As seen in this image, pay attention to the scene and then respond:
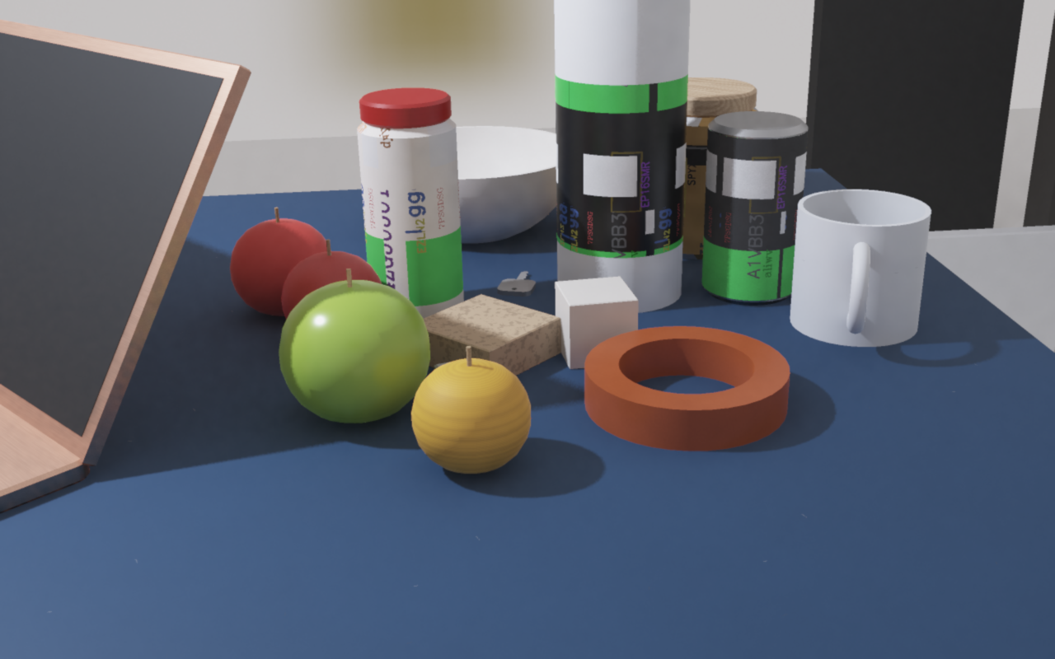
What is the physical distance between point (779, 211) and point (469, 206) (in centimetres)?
23.8

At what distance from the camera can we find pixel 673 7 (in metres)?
0.732

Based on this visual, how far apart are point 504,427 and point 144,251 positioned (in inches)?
8.32

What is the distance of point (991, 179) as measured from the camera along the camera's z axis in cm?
359.5

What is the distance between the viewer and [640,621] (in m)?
0.484

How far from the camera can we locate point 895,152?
139.11 inches

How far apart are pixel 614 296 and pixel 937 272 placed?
291mm

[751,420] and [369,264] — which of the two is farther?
[369,264]

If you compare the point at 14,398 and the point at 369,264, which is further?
the point at 369,264

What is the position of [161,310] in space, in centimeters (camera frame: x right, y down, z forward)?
(-25.6, -1.3, 82.1)

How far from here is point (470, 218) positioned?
0.897m

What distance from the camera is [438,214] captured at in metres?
0.753

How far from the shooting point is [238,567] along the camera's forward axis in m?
0.526

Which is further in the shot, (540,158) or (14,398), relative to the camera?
(540,158)

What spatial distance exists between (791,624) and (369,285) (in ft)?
0.957

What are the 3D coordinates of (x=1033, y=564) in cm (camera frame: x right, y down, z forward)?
(22.2, 10.3, 51.5)

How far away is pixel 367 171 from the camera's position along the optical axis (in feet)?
2.452
